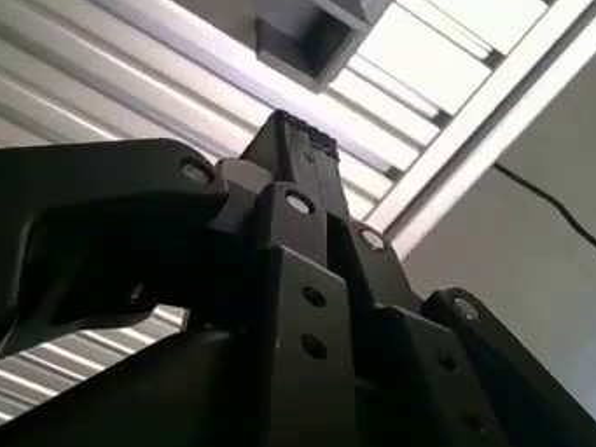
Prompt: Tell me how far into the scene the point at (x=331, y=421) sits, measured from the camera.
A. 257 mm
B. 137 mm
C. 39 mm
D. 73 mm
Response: D

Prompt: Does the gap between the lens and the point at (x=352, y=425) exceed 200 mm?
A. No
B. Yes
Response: A

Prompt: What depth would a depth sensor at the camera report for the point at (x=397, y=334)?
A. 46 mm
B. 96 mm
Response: B

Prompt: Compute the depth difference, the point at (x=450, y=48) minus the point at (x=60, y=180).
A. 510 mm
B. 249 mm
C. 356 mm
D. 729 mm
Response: B

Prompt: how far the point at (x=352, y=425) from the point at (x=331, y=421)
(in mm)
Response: 3 mm

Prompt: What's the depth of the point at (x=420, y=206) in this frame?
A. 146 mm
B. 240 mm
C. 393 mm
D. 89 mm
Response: C

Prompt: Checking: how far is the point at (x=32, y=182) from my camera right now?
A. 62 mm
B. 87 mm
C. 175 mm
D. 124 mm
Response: B

